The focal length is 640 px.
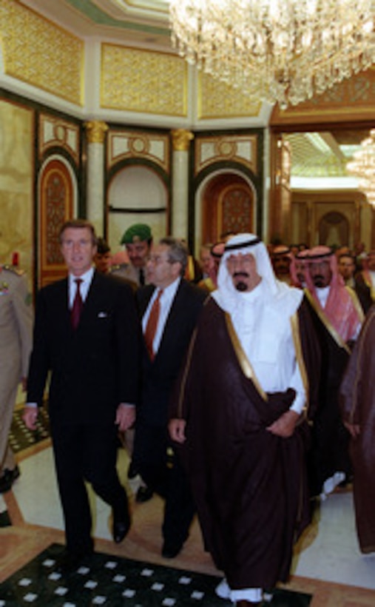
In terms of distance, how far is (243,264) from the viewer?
9.39ft

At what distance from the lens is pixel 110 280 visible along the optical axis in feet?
10.3

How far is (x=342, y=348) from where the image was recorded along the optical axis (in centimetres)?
418

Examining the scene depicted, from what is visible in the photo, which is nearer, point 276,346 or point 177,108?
point 276,346

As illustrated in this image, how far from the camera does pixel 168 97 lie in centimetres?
1141

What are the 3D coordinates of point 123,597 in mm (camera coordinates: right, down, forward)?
(-286, 1317, 2863)

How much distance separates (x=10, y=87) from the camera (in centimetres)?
899

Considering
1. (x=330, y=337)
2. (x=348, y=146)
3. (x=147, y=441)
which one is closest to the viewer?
(x=147, y=441)

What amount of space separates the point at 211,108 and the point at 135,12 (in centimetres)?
233

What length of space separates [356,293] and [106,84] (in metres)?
7.87

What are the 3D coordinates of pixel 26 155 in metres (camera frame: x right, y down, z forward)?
(-2.39, -2.19, 9.45)

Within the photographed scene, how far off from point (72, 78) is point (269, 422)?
361 inches

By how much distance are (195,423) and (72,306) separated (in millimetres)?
817

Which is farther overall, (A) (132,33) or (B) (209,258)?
(A) (132,33)

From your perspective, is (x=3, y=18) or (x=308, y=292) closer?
(x=308, y=292)

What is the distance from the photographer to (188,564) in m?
3.19

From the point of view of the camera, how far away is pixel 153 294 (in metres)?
3.69

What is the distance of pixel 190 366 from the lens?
2.93m

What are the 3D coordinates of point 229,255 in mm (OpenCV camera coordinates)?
(192, -217, 2902)

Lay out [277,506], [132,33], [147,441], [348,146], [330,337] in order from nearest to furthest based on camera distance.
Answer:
[277,506]
[147,441]
[330,337]
[132,33]
[348,146]

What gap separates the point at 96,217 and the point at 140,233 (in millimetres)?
6438

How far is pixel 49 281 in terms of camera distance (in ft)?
33.8

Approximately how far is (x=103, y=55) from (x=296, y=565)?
31.9 ft
